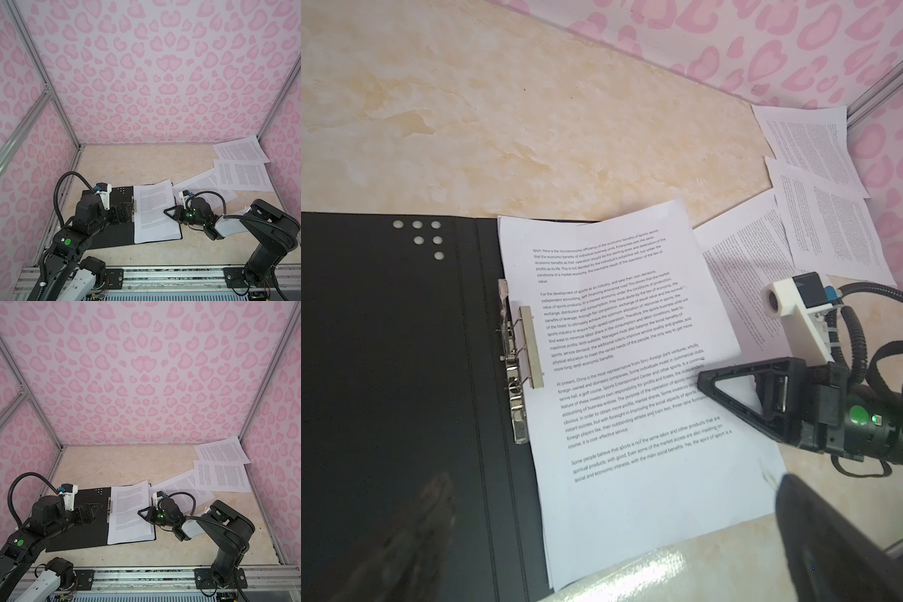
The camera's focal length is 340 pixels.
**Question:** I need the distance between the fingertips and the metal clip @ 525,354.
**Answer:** 209 mm

